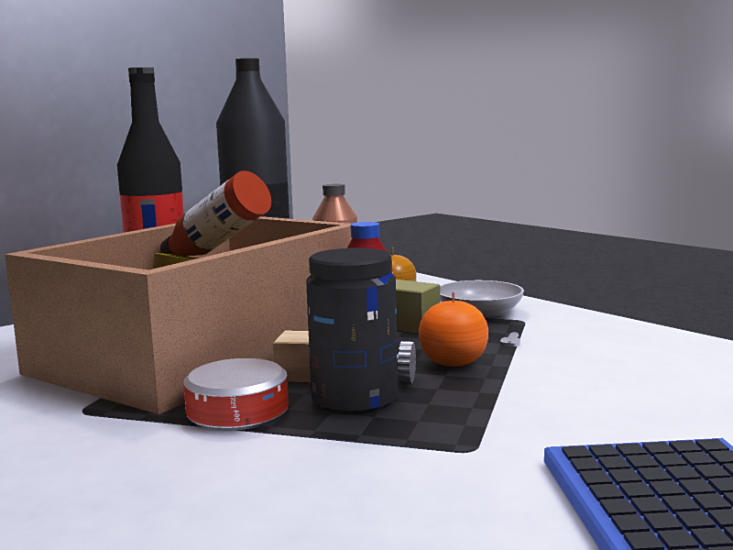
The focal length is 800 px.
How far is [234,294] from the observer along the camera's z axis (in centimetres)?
73.4

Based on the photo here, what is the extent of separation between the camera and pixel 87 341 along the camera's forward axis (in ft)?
2.331

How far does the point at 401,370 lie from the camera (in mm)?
712

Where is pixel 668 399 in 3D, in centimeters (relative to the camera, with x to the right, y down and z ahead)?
(25.7, 10.6, 68.1)

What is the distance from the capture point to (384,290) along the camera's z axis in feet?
2.117

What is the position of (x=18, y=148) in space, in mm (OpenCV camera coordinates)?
(-502, -183, 1156)

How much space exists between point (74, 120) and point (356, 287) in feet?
2.461

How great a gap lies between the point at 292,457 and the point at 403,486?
0.093 metres

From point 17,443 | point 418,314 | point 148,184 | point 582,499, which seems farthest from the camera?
point 148,184

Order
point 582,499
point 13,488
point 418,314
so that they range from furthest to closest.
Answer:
point 418,314 → point 13,488 → point 582,499

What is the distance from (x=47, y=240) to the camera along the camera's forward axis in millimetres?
1200

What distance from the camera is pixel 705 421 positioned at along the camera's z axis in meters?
0.633

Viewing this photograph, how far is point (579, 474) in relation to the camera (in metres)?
0.517

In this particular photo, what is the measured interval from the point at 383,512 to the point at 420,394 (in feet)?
0.677

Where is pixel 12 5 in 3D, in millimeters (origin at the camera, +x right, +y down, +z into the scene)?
(-496, -378, 1122)

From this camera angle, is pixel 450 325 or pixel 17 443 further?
pixel 450 325

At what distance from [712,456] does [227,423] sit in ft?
1.159

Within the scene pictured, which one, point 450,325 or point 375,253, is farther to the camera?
point 450,325

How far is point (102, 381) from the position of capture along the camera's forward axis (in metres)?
0.710

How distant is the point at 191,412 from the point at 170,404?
0.048 metres

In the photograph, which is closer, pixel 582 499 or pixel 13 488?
pixel 582 499

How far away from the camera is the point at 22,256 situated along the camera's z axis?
29.36 inches

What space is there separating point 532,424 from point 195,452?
263 millimetres
